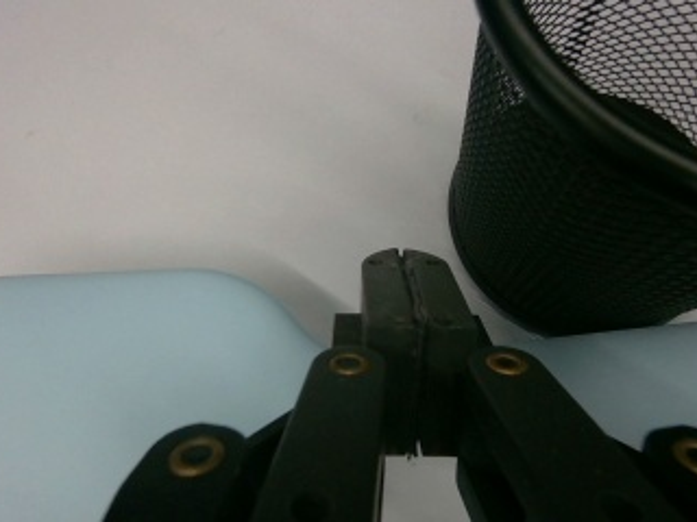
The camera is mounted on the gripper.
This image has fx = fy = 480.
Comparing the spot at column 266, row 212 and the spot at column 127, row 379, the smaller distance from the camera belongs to the spot at column 127, row 379.
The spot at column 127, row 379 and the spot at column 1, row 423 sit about 3.5 cm from each other.
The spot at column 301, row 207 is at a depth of 16.5 cm.
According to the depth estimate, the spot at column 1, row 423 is 11.0 cm from the camera.
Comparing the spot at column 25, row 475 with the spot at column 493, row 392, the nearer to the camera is the spot at column 493, row 392.
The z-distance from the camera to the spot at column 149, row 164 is 17.8 cm.
